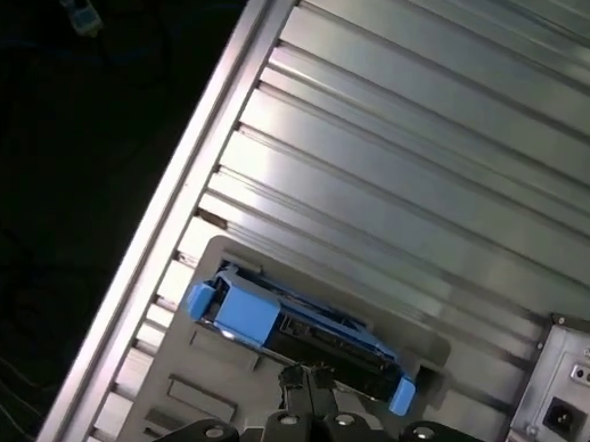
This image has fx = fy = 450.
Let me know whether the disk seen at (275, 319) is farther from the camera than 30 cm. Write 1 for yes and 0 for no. 0
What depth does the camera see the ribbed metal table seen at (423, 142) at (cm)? around 39 cm
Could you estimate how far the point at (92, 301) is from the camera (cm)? around 116 cm
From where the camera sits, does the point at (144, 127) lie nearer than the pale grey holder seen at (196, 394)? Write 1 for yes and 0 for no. 0
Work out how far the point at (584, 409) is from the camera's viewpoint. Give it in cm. around 33 cm
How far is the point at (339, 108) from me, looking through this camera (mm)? around 383 mm
